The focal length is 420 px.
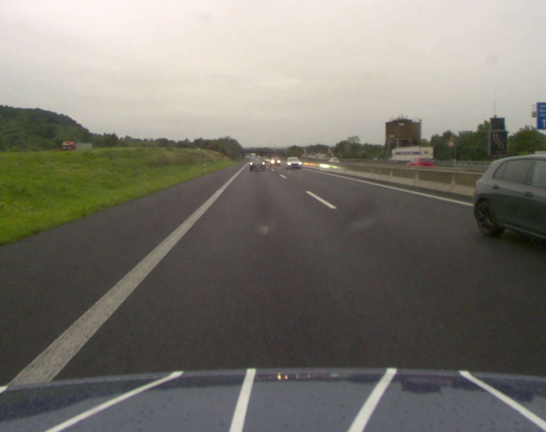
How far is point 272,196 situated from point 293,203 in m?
2.81

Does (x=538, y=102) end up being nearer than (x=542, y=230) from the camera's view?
No

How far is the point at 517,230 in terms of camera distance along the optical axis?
673 cm

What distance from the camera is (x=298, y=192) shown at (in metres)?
18.7

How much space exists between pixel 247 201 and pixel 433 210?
6575mm

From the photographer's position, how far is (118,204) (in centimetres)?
1524

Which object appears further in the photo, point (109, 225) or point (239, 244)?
point (109, 225)

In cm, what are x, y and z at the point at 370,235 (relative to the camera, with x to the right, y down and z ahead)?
(196, 37, 875)

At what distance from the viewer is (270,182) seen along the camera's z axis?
25.7 meters

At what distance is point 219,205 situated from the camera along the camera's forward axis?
48.2 feet

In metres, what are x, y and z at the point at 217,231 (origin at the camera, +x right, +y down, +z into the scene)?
(-1.28, 0.33, 9.42)

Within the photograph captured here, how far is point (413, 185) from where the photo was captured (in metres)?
19.0

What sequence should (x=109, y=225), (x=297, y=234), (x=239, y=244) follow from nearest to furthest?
(x=239, y=244) → (x=297, y=234) → (x=109, y=225)

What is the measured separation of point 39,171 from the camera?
73.3ft

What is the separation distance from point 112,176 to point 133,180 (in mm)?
1803

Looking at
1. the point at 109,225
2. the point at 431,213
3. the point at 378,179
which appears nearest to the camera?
the point at 109,225

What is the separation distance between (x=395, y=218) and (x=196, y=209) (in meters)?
6.25

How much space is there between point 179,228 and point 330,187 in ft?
38.7

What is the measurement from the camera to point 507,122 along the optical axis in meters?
41.0

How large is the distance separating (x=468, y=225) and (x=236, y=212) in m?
6.64

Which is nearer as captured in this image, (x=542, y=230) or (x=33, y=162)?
(x=542, y=230)

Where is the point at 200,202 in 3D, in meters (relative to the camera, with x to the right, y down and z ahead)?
(-2.79, -0.55, 15.71)

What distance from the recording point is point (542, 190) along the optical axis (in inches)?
303
